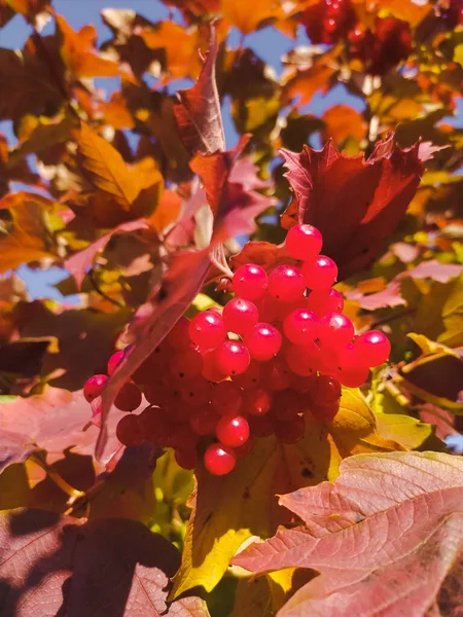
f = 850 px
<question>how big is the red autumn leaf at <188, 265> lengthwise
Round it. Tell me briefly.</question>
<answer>Around 7cm, longest side.</answer>
